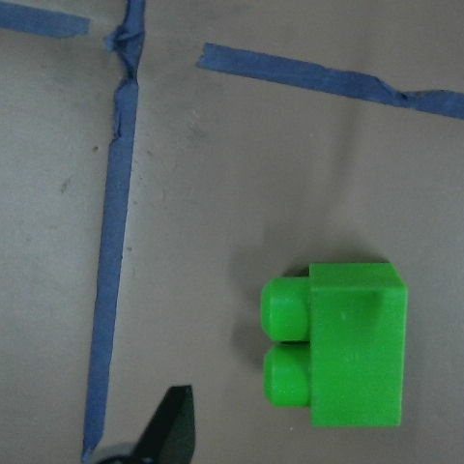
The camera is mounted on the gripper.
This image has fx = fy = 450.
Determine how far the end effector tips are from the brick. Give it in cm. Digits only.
2.5
